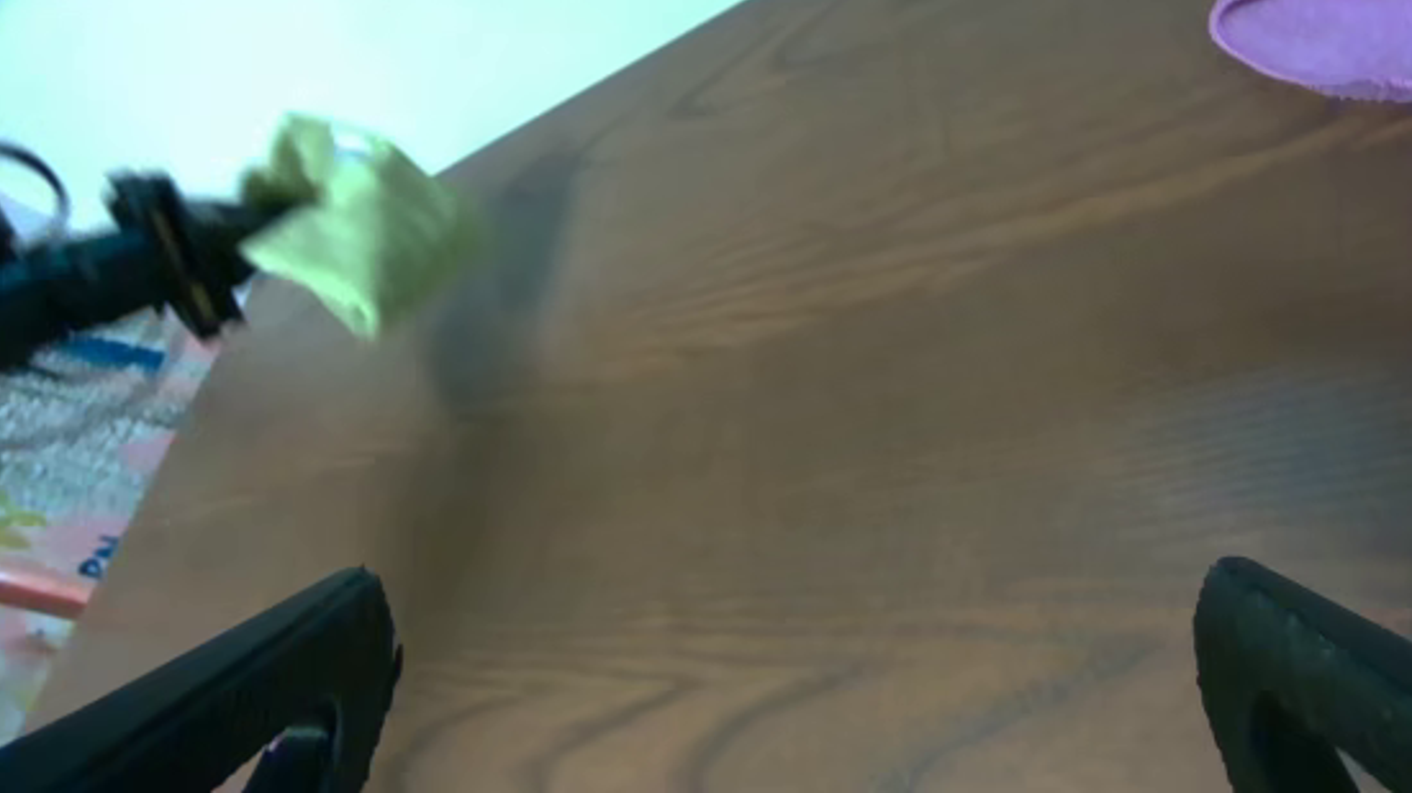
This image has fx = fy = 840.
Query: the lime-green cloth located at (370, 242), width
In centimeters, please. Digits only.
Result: 12.7
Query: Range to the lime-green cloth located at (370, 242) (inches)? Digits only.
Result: 19.9
